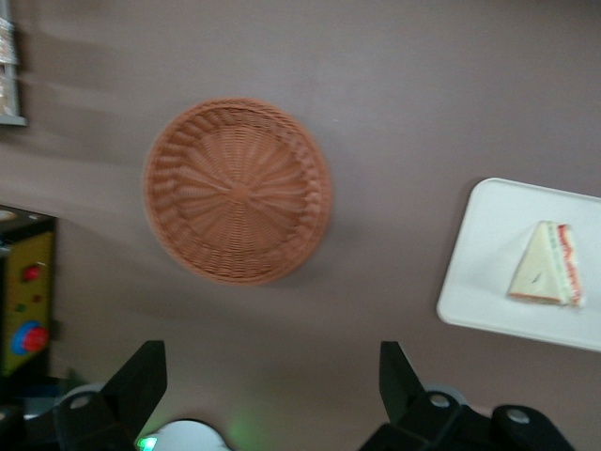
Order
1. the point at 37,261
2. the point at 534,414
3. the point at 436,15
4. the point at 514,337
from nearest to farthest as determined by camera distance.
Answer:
the point at 534,414 < the point at 436,15 < the point at 37,261 < the point at 514,337

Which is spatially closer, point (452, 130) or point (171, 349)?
point (452, 130)

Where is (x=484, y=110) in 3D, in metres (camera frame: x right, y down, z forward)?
(0.287, -0.190, 0.574)

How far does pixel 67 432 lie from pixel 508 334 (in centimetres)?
73.0

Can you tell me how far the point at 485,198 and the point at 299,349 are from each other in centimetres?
42.3

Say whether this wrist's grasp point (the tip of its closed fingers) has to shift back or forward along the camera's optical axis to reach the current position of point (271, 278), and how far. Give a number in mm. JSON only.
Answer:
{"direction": "forward", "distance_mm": 428}

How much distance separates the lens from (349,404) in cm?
70.9

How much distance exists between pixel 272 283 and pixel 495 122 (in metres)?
0.456

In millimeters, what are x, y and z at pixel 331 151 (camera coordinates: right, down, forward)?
(46, -129, 597)

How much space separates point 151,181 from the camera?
56.9 centimetres

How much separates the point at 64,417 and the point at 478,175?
2.063 ft

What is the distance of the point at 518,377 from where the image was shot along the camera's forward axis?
2.242 feet

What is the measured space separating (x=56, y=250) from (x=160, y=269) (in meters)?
0.191

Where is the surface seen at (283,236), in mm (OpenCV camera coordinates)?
(-34, 10, 616)

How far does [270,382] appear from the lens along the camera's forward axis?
0.704 meters

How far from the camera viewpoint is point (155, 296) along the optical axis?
0.670m

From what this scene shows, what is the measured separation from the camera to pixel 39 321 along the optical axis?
64.8 centimetres

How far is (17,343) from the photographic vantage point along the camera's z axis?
0.597 metres

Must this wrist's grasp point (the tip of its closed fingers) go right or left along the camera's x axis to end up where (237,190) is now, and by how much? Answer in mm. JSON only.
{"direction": "left", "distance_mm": 97}

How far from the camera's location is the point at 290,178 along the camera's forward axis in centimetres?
59.4

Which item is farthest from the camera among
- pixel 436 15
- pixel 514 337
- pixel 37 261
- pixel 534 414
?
pixel 514 337

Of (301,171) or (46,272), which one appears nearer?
(301,171)

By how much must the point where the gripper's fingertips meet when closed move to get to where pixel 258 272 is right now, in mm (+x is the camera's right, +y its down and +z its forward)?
(-61, 16, 441)

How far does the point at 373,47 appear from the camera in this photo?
558 mm

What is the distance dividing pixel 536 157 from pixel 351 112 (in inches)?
12.19

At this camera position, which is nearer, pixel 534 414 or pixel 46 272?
pixel 534 414

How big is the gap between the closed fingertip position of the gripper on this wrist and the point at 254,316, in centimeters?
52.5
